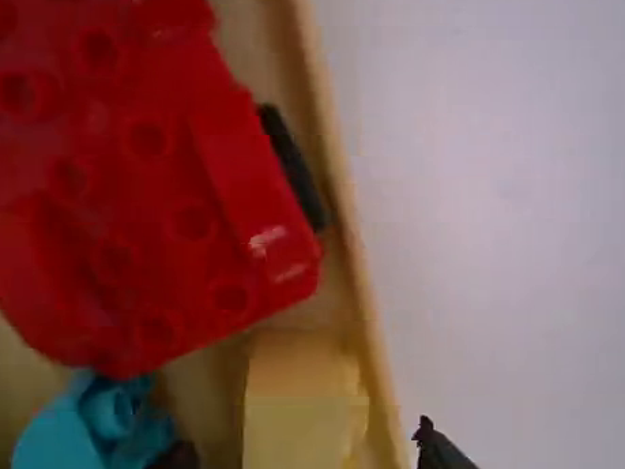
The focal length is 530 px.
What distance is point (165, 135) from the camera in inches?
3.49

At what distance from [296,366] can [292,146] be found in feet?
0.143

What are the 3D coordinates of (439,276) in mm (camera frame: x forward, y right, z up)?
(128, 30, -10)

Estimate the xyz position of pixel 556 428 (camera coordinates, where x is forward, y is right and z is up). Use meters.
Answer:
(0.139, 0.065, -0.052)

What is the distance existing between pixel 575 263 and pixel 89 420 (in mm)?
114

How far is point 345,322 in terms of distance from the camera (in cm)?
12.4

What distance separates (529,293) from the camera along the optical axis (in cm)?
13.0

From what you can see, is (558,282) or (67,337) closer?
(67,337)

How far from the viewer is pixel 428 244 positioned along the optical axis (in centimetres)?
12.6

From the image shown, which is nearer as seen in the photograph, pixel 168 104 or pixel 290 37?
pixel 168 104

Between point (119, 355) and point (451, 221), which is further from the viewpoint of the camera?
point (451, 221)

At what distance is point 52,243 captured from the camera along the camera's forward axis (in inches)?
3.60

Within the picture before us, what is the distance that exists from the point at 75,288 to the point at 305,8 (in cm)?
7.1

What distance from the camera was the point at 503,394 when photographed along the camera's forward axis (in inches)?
5.35

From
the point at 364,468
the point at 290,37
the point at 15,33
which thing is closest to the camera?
the point at 15,33

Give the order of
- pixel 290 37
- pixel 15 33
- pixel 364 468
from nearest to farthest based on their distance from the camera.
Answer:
pixel 15 33 → pixel 290 37 → pixel 364 468

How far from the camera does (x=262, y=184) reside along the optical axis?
9.0 cm

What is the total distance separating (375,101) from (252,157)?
0.041 m

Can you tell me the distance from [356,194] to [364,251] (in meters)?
0.014

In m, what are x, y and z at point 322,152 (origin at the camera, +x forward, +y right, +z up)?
(0.119, 0.002, 0.018)

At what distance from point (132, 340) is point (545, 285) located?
0.096m

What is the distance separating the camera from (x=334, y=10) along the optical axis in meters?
0.114

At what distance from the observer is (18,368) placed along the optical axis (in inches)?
5.00
